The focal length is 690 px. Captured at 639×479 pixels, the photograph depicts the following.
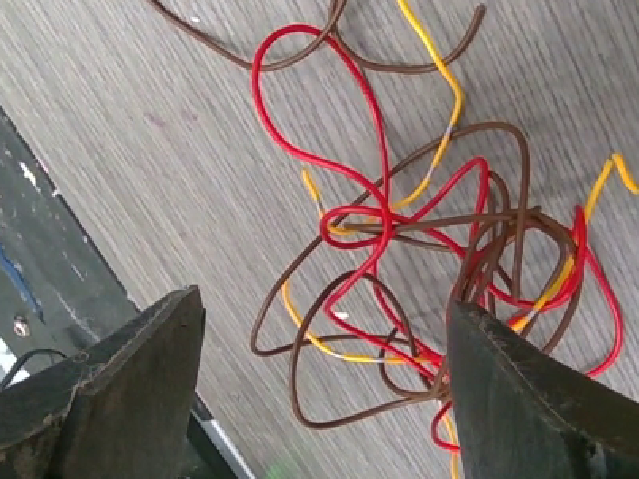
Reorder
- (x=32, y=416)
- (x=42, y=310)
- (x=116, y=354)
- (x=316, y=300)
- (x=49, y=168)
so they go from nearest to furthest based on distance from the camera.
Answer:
(x=32, y=416) < (x=116, y=354) < (x=316, y=300) < (x=49, y=168) < (x=42, y=310)

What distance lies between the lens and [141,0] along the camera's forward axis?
0.713 ft

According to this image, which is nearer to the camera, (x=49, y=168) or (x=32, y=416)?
(x=32, y=416)

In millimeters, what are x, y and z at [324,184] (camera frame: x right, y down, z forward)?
(2, -18, 222)

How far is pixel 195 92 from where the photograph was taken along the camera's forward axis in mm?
227

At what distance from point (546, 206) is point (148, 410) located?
12.9cm

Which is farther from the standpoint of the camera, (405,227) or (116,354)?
(405,227)

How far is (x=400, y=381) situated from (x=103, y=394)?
0.578 ft

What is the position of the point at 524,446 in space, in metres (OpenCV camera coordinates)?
(0.027, 0.027, 0.089)

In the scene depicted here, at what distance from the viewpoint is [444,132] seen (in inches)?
7.64

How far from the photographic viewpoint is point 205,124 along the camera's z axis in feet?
0.761

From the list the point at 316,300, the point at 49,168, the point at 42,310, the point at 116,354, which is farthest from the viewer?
the point at 42,310

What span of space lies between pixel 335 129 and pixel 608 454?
0.518 feet

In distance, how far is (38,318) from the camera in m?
0.332

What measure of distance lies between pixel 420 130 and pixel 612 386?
0.100m

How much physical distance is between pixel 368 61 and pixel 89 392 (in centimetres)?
12.8

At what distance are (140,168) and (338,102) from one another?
90 millimetres

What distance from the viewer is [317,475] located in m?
0.306

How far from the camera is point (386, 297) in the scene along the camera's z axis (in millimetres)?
234

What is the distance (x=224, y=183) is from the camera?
241 mm

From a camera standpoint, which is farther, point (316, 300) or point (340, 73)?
point (316, 300)

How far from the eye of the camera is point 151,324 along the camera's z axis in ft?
0.393

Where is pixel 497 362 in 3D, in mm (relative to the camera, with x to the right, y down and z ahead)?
(27, 18, 103)
